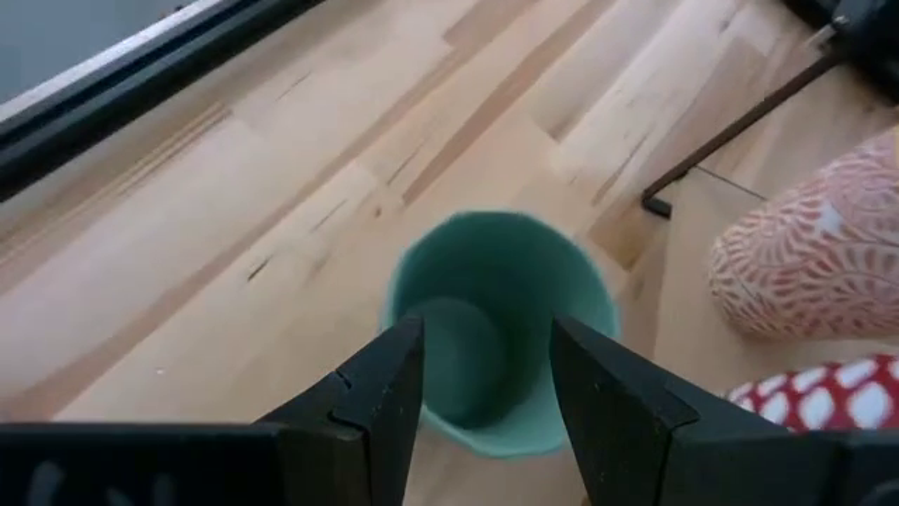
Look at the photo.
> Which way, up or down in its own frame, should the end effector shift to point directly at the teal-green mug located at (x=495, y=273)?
Down
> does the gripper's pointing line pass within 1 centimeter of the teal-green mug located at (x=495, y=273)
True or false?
False
